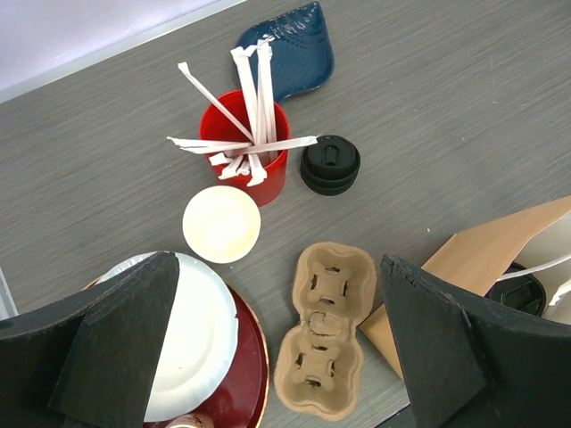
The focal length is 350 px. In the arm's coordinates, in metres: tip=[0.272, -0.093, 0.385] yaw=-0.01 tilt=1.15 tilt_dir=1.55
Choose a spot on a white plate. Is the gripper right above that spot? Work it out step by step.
White plate: at (201, 338)
Where the gripper would land: (274, 297)
Gap right in the image ≈ -0.098 m
Gap up in the image ≈ -0.055 m
Image right, in the arm's axes = (cos(yaw), sin(yaw)) = (cos(-0.01), sin(-0.01)) = (1.000, -0.010)
Image up, in the arm's axes = (-sin(yaw), cos(yaw)) = (0.010, 1.000)
Move = gap right * image right + gap up * image up = -0.098 * (1.000, -0.010) + (-0.055) * (0.010, 1.000) = (-0.099, -0.054) m
Goal = tip + move = (0.272, -0.093) + (-0.099, -0.054) = (0.173, -0.147) m
Distance to move = sqrt((-0.099)^2 + (-0.054)^2) = 0.113 m
Lined up (within 0.02 m)? 0.113 >= 0.02, so no
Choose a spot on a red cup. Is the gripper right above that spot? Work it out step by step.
Red cup: at (217, 127)
Where the gripper would land: (274, 297)
Gap right in the image ≈ -0.074 m
Gap up in the image ≈ 0.202 m
Image right, in the arm's axes = (cos(yaw), sin(yaw)) = (cos(-0.01), sin(-0.01)) = (1.000, -0.010)
Image up, in the arm's axes = (-sin(yaw), cos(yaw)) = (0.010, 1.000)
Move = gap right * image right + gap up * image up = -0.074 * (1.000, -0.010) + 0.202 * (0.010, 1.000) = (-0.072, 0.203) m
Goal = tip + move = (0.272, -0.093) + (-0.072, 0.203) = (0.200, 0.110) m
Distance to move = sqrt((-0.072)^2 + 0.203^2) = 0.215 m
Lined up (within 0.02 m)? 0.215 >= 0.02, so no
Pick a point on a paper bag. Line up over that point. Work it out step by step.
Paper bag: at (475, 262)
Where the gripper would land: (274, 297)
Gap right in the image ≈ 0.194 m
Gap up in the image ≈ 0.025 m
Image right, in the arm's axes = (cos(yaw), sin(yaw)) = (cos(-0.01), sin(-0.01)) = (1.000, -0.010)
Image up, in the arm's axes = (-sin(yaw), cos(yaw)) = (0.010, 1.000)
Move = gap right * image right + gap up * image up = 0.194 * (1.000, -0.010) + 0.025 * (0.010, 1.000) = (0.194, 0.023) m
Goal = tip + move = (0.272, -0.093) + (0.194, 0.023) = (0.466, -0.070) m
Distance to move = sqrt(0.194^2 + 0.023^2) = 0.195 m
Lined up before moving (within 0.02 m)? 0.195 >= 0.02, so no
